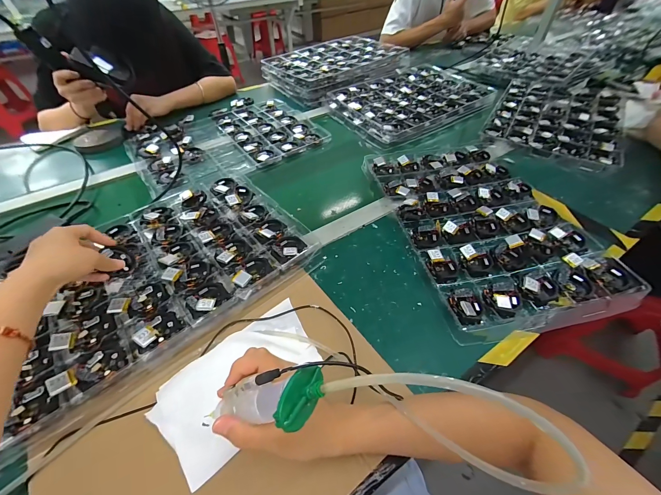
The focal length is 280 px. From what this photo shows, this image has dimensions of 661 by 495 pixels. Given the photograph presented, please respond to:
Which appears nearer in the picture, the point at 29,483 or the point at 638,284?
the point at 29,483

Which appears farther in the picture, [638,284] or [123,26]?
[123,26]

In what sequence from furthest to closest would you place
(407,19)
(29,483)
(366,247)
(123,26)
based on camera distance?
(407,19), (123,26), (366,247), (29,483)

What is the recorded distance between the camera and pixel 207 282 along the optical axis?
407mm

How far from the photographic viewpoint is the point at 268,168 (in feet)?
2.203

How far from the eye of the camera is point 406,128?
72.7cm

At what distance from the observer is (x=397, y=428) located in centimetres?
26.3

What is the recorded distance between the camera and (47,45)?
0.610 meters

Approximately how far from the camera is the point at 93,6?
1.993 ft

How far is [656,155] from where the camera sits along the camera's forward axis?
0.647 meters

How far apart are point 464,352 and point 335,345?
0.561 feet

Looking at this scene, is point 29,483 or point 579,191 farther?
point 579,191

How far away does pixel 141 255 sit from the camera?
449 millimetres

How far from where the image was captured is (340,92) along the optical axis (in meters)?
0.847

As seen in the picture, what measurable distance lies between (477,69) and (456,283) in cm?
101.1

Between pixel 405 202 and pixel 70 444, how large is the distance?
22.70 inches

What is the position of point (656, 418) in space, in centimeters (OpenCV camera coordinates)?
(113.3, 59.5, 96.6)

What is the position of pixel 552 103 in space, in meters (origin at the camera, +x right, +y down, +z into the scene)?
(0.633, -0.410, 0.791)

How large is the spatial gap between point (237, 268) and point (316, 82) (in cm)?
69.4

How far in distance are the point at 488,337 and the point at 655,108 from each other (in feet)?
2.796

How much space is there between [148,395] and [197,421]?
76mm

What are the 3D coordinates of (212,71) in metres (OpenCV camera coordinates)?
(-0.376, -0.563, 0.886)

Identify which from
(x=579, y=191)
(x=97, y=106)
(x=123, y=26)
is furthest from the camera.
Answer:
(x=97, y=106)
